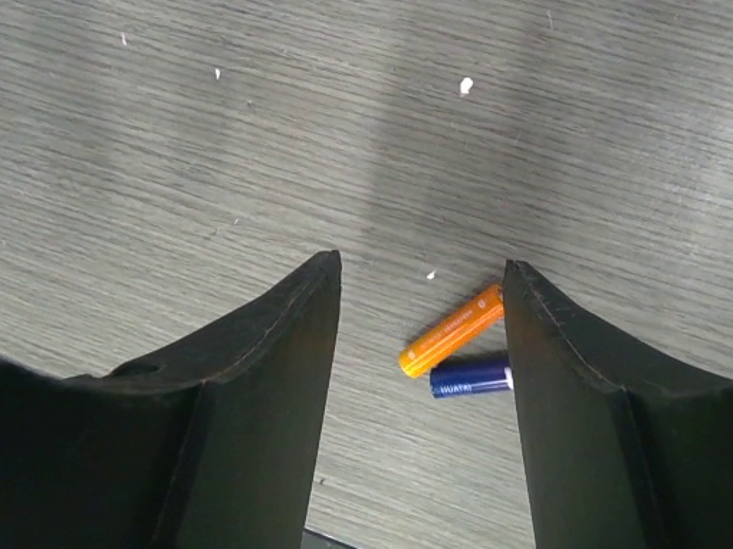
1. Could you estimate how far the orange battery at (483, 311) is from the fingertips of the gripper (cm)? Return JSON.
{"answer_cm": 4}
